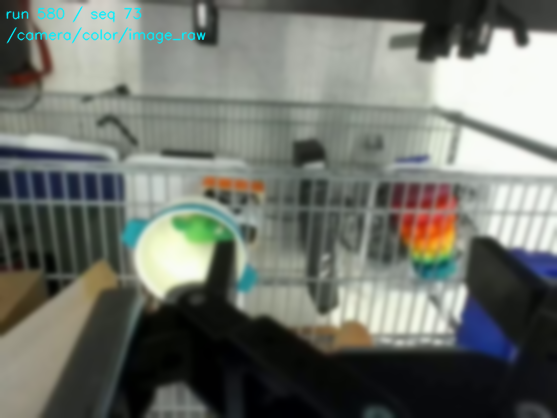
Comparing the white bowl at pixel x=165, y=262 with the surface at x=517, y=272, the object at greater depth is the white bowl at pixel x=165, y=262.
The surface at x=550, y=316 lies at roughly 98 millimeters from the camera.
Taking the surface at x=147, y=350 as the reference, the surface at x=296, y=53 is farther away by 1069 millimeters.
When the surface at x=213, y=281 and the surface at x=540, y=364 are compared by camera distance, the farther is the surface at x=213, y=281.
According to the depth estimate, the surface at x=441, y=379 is 87 millimeters from the camera.
